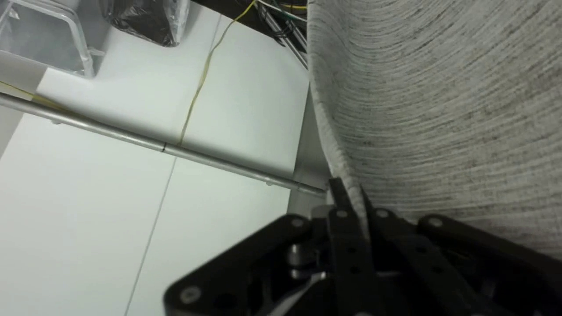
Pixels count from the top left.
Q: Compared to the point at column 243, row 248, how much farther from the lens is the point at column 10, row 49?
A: About 1019 mm.
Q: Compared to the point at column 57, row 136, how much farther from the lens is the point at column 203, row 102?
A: About 242 mm.
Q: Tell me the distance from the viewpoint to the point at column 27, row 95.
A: About 1206 mm.
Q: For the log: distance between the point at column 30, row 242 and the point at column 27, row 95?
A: About 547 mm.
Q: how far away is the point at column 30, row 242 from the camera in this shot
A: About 1059 mm.
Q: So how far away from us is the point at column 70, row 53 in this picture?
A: About 1172 mm.
